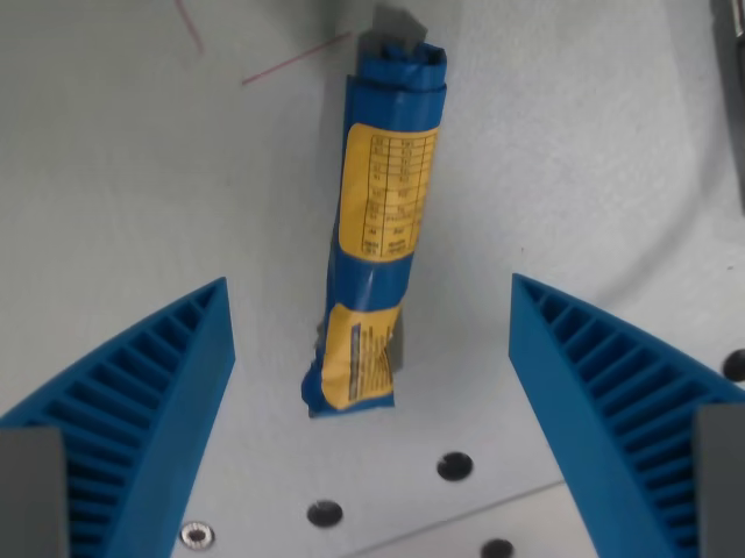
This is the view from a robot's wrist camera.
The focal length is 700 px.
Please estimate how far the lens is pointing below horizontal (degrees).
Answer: 65 deg
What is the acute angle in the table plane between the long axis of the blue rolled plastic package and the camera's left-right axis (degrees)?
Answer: 83 deg
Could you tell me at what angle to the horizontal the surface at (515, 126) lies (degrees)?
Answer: 0 deg
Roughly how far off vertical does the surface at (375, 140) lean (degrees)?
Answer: 61 deg
